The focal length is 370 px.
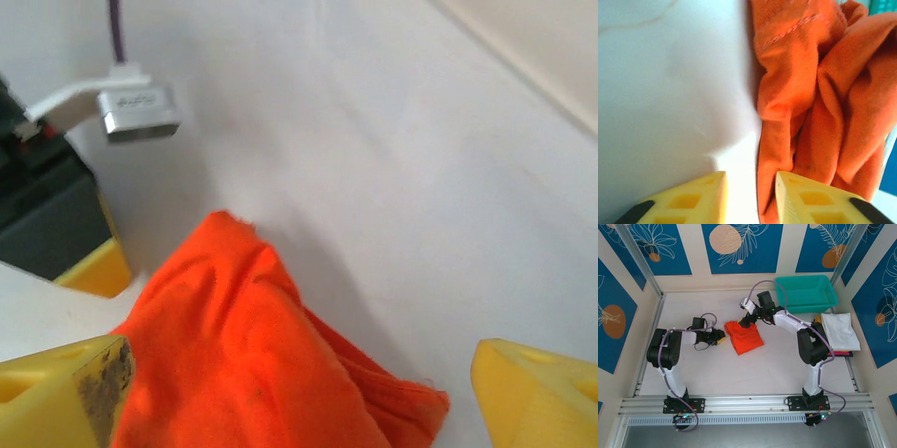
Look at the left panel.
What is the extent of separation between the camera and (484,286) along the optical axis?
245mm

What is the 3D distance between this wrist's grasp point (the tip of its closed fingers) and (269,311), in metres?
0.087

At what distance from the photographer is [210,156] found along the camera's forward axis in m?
0.300

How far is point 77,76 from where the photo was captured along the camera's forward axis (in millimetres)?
347

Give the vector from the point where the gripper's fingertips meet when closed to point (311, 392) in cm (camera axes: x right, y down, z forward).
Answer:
(0.5, 3.9, 6.4)

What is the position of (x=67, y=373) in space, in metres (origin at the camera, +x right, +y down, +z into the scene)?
(-0.045, 0.029, 0.071)

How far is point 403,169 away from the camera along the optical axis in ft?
0.962

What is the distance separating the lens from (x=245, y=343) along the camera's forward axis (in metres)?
0.185

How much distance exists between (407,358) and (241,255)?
0.122 metres

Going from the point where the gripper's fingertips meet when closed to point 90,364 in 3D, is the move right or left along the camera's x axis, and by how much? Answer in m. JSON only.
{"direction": "left", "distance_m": 0.046}

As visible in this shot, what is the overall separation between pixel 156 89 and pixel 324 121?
0.150 metres

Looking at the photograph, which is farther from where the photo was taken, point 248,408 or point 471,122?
point 471,122

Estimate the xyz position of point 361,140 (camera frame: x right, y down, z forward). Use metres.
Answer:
(0.054, -0.070, 0.308)

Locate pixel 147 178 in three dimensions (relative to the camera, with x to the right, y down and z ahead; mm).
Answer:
(-118, -37, 289)

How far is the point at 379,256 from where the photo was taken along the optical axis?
10.10 inches

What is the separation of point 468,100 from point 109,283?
326 millimetres

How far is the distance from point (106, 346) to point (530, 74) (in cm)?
41.4

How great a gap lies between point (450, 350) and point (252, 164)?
19.5 centimetres

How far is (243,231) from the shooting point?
0.198 meters

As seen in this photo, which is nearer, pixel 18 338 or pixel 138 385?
pixel 138 385

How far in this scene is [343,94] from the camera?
1.099ft

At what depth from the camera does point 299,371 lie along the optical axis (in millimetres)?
163

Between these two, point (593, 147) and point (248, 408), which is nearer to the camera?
point (248, 408)

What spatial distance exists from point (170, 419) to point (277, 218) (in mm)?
145

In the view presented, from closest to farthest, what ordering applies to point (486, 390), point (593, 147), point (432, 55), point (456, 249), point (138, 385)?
point (486, 390) < point (138, 385) < point (456, 249) < point (593, 147) < point (432, 55)

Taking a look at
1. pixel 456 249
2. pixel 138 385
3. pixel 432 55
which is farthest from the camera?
pixel 432 55

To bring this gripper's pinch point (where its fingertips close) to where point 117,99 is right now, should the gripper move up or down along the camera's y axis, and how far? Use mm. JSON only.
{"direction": "up", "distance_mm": 101}
